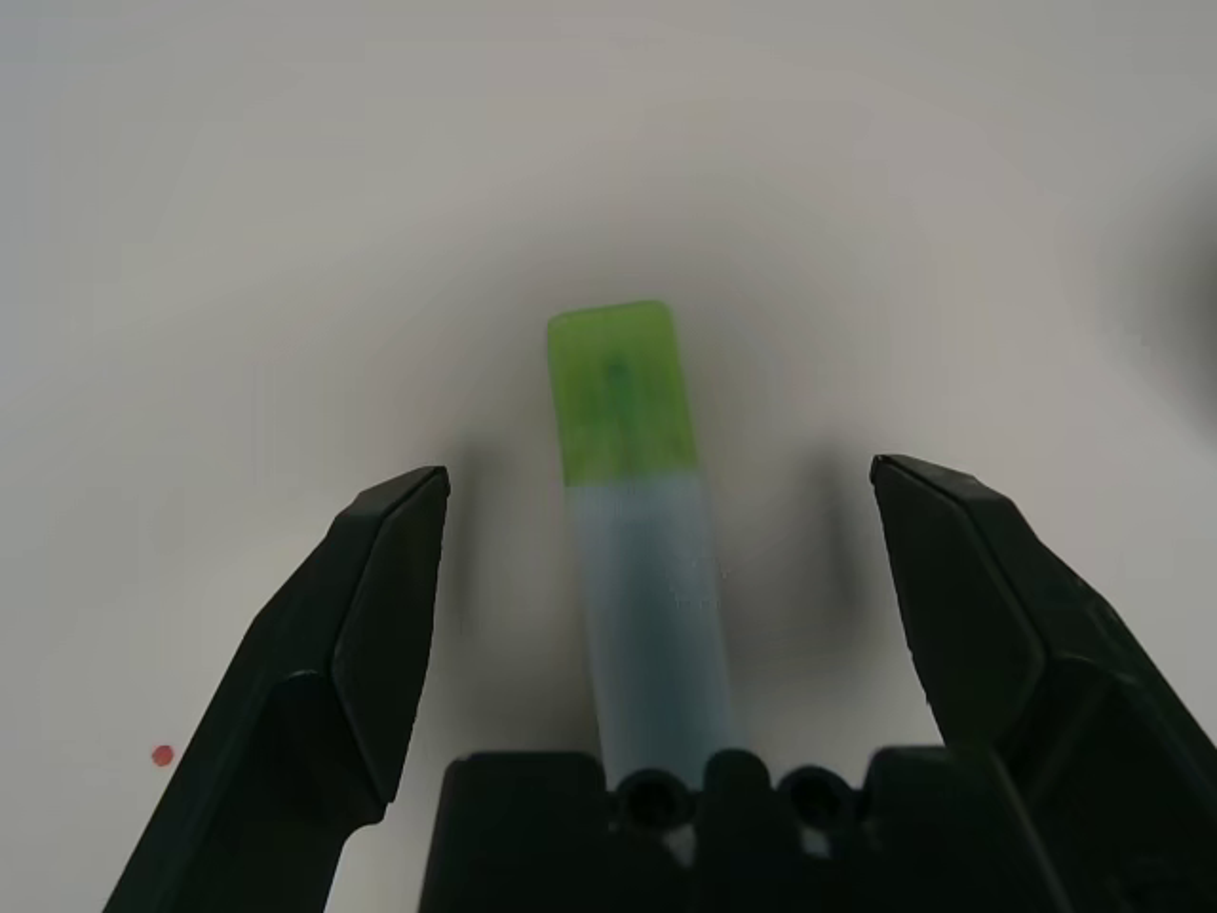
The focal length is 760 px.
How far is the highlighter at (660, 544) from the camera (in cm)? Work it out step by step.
Real size ~ 2.6 cm
Opposite edges: (576, 556), (711, 537)
Apparent size = sqrt((711 - 576)**2 + (556 - 537)**2) = 136 px
Distance from the camera = focal length * real size / apparent size = 760 * 2.6 / 136 = 14.5 cm
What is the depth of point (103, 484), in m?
0.158
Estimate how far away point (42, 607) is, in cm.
15.3
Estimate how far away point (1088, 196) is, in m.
0.153
